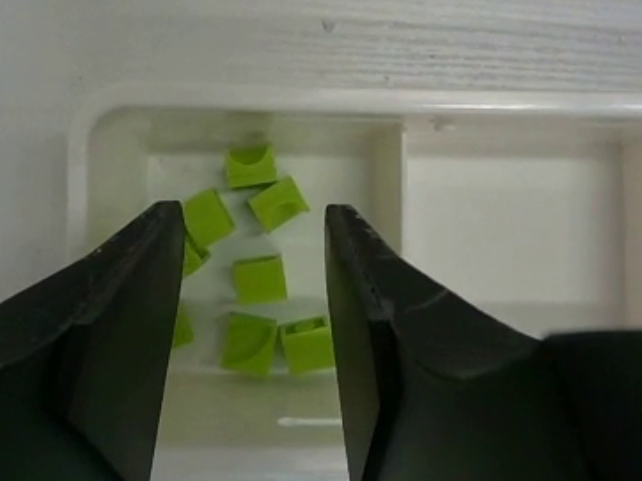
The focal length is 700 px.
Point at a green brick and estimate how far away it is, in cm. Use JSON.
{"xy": [307, 338], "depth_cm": 22.0}
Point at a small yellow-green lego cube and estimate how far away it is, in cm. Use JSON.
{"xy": [259, 275], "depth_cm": 21.9}
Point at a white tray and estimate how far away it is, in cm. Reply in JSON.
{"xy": [566, 212], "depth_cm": 24.0}
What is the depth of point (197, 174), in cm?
23.0
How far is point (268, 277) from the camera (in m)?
0.219
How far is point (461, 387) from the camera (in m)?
0.045
